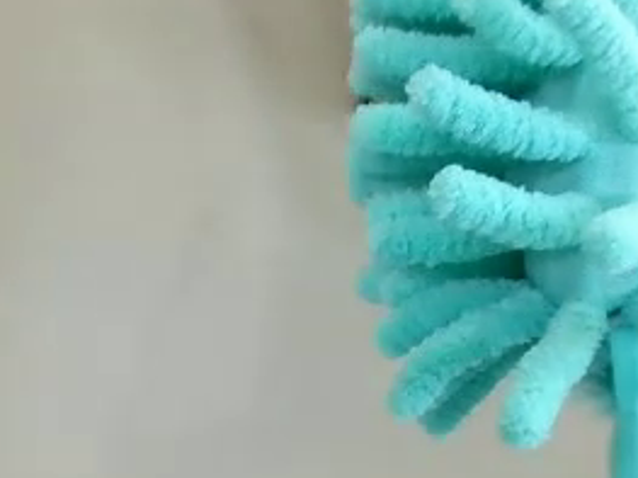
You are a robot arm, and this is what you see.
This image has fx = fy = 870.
In camera coordinates, the teal fluffy duster at (578,74) has a depth of 13.6 cm.
In camera coordinates, the surface at (47,161) has a depth of 45.4 cm.
In camera coordinates, the surface at (335,302) has a depth of 59.8 cm.
In camera coordinates, the surface at (192,328) has a depth of 50.7 cm.
In camera coordinates, the surface at (338,171) has a depth of 62.0 cm.
In camera coordinates, the surface at (365,440) has a depth of 59.9 cm.
The Euclidean distance from the teal fluffy duster at (578,74) to the surface at (365,440) measures 49.2 cm.
The difference in camera distance, the surface at (314,403) minus the surface at (614,27), is 44.0 cm.
